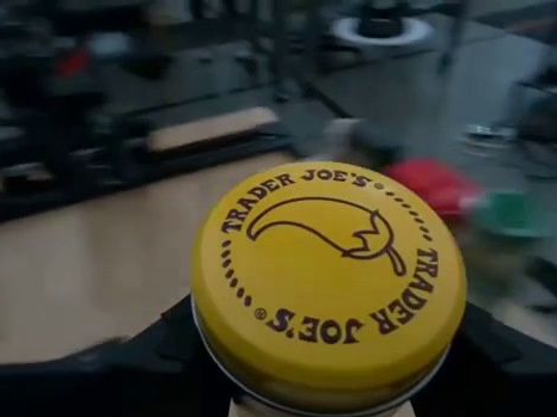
Question: I'm about to grab the lid at (329, 280). How wide is it, in cm? Just the number.
Answer: 5

